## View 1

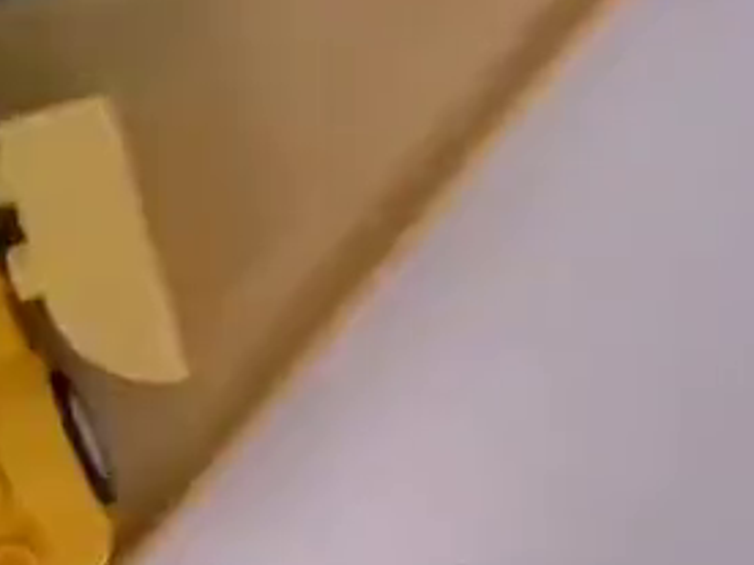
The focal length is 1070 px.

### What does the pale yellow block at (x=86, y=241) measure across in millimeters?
24

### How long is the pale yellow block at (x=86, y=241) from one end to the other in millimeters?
46

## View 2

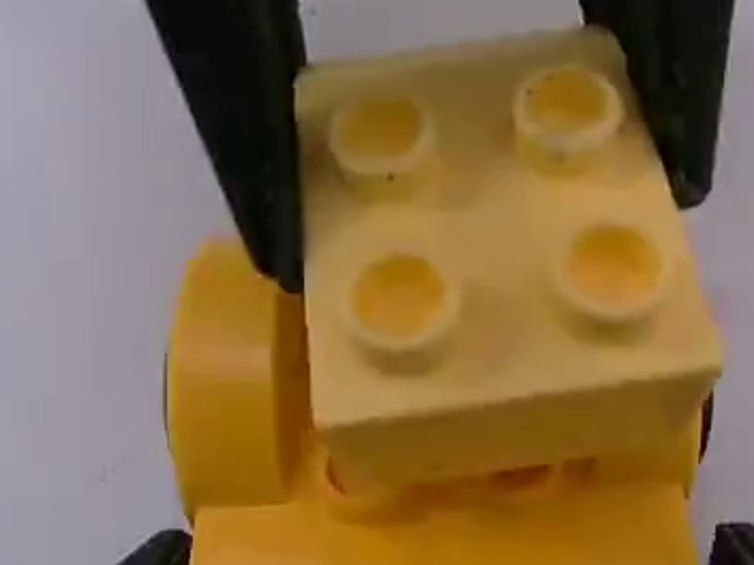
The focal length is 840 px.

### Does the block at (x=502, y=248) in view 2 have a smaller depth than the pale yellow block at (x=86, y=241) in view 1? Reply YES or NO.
YES

